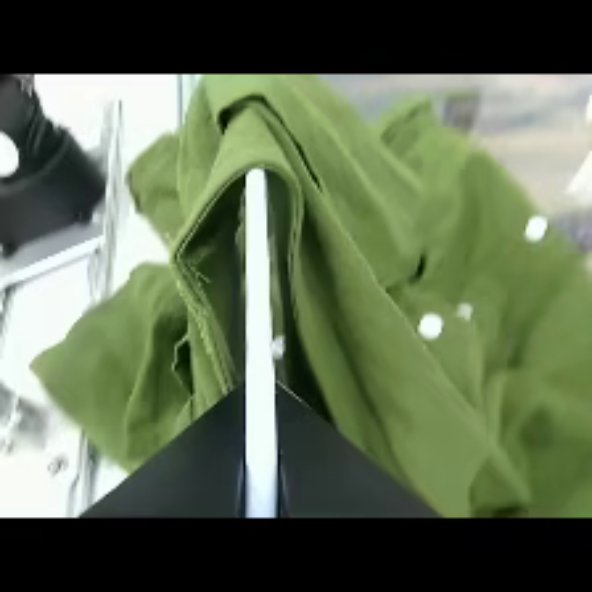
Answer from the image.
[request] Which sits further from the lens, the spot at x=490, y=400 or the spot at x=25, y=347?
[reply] Comparing the spot at x=25, y=347 with the spot at x=490, y=400, the object at greater depth is the spot at x=25, y=347.
